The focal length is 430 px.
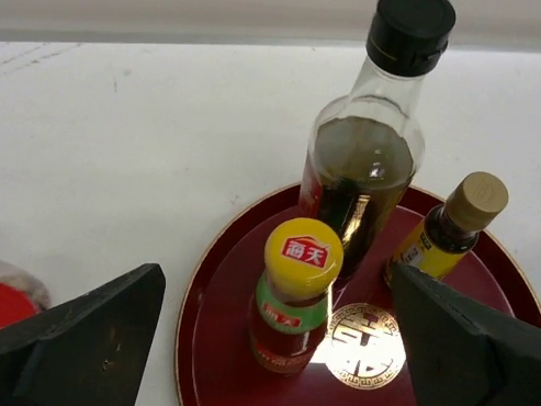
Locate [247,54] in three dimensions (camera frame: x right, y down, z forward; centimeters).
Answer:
(-2.6, -17.2, 50.6)

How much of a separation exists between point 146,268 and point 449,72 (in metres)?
0.480

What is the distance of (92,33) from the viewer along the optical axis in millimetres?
518

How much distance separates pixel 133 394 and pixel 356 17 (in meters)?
0.510

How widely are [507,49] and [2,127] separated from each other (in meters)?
0.592

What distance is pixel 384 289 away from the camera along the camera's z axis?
370 mm

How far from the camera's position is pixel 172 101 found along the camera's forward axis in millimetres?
467

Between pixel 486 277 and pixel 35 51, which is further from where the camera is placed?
pixel 35 51

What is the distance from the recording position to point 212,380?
1.079 ft

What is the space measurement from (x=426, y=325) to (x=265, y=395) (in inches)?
9.82

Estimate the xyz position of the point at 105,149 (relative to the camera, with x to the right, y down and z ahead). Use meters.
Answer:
(-0.163, -0.052, 0.434)

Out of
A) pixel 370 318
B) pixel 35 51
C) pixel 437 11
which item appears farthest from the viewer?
pixel 35 51

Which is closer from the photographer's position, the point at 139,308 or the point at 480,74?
the point at 139,308

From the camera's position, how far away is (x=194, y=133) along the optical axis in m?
0.448

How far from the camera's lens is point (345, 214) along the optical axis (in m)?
0.254

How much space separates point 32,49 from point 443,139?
1.530 ft

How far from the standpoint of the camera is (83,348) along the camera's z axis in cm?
9.6

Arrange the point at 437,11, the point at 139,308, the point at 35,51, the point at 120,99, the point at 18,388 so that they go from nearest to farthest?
the point at 18,388 → the point at 139,308 → the point at 437,11 → the point at 120,99 → the point at 35,51

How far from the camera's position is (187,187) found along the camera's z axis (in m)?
0.416

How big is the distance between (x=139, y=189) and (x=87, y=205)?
0.049 m

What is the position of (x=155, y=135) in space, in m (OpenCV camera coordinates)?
(-0.117, -0.068, 0.445)

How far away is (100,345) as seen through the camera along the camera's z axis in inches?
4.08

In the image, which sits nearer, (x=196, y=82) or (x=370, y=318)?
(x=370, y=318)
